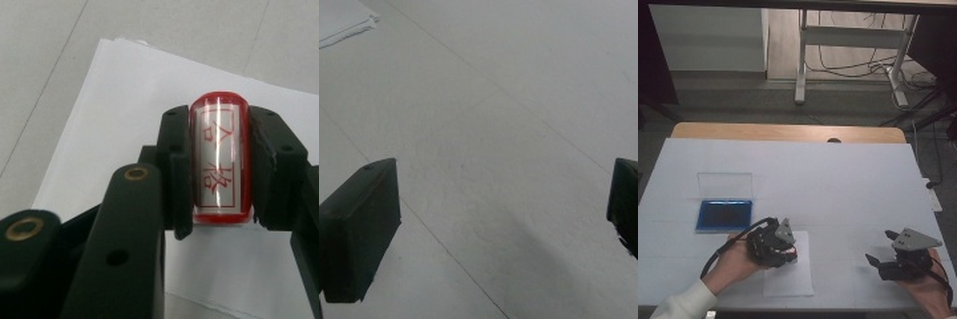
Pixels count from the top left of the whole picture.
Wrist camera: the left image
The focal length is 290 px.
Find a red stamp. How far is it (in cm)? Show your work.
Pixel: (220, 161)
Opposite edges: (219, 92), (223, 223)
Size in pixels = sqrt((223 - 219)^2 + (223 - 92)^2) = 131 px
Physical size ≈ 4.8 cm
Distance from the camera = focal length * physical size / size in pixels = 290 * 4.8 / 131 = 10.6 cm
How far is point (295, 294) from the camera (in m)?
0.122
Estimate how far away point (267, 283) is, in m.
0.123
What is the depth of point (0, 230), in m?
0.061
